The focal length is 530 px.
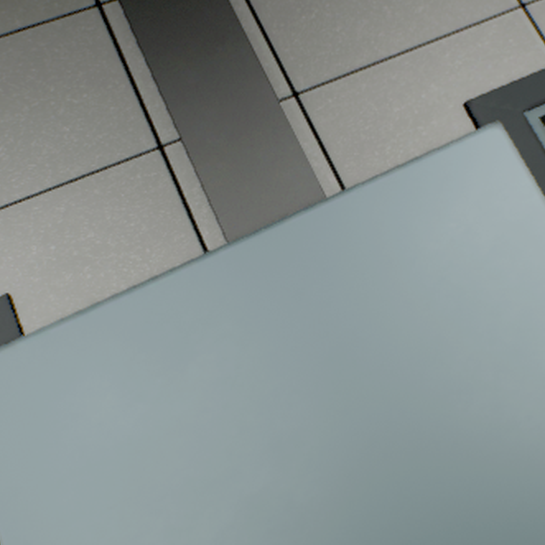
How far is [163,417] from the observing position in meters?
1.22

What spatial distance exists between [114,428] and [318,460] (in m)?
0.45

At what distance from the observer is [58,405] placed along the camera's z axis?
1235 millimetres

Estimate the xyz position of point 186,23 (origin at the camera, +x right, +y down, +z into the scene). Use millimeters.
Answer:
(-249, -733, 1487)

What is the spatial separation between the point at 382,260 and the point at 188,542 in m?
0.74

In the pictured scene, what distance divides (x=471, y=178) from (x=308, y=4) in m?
0.76

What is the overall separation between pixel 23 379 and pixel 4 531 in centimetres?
31

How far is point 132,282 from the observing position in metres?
1.40

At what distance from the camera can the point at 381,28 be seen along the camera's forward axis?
154 cm

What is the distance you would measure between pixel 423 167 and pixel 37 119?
3.45ft

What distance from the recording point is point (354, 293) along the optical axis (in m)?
1.24

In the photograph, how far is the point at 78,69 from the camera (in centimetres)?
147

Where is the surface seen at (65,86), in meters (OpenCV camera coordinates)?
(-0.58, -0.53, 1.47)

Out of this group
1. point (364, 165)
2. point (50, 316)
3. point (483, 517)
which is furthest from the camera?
point (364, 165)

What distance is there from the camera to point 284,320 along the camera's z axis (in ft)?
4.06

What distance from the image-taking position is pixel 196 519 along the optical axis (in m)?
1.20

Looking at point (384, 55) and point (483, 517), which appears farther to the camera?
point (384, 55)

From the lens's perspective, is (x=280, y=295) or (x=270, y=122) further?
(x=270, y=122)

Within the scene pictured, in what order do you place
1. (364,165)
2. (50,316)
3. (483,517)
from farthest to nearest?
(364,165)
(50,316)
(483,517)

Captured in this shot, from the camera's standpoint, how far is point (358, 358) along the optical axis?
1.22 metres

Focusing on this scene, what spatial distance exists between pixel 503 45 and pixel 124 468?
5.17 ft

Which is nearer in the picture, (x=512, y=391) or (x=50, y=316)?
(x=512, y=391)

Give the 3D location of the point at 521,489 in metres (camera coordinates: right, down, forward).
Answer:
(0.54, 0.47, 1.18)
